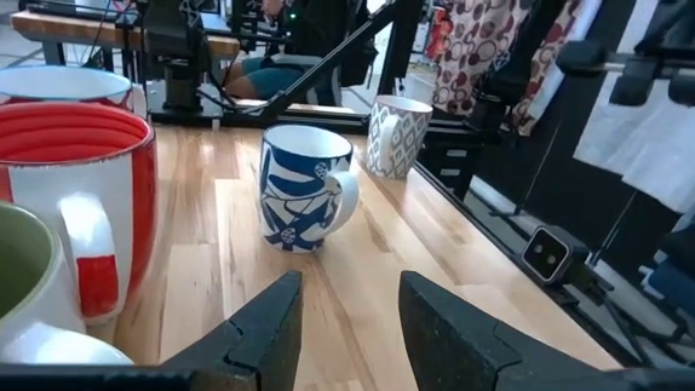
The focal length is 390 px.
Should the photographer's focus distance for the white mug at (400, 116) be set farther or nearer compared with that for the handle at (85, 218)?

Farther.

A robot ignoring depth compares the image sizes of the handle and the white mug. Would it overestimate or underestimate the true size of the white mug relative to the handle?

Underestimate.

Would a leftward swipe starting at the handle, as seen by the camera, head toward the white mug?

No.

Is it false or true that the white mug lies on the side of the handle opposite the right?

False.

